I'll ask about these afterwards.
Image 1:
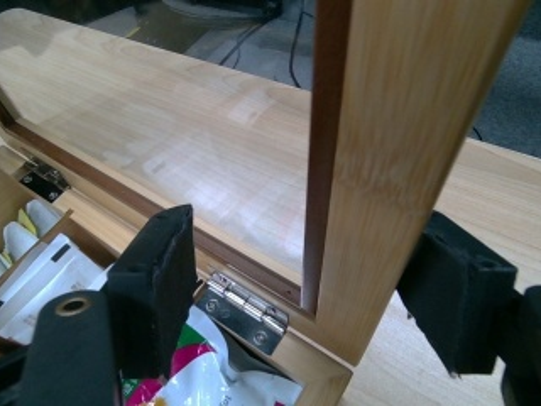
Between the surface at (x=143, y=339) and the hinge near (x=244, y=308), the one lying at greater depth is the hinge near (x=244, y=308).
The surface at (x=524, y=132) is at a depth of 43 inches.
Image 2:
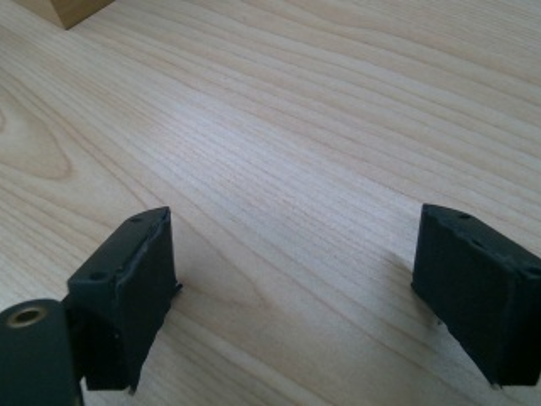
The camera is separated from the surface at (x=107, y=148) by 5 inches.
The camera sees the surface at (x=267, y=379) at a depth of 4 inches.
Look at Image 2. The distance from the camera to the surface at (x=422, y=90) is 6 inches.
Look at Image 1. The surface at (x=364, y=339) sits 5 inches from the camera.
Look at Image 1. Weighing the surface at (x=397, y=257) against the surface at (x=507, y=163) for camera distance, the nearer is the surface at (x=397, y=257).
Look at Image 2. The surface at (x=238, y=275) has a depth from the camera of 4 inches.
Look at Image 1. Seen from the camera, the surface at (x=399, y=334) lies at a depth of 8 inches.
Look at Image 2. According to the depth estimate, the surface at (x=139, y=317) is 3 inches from the camera.
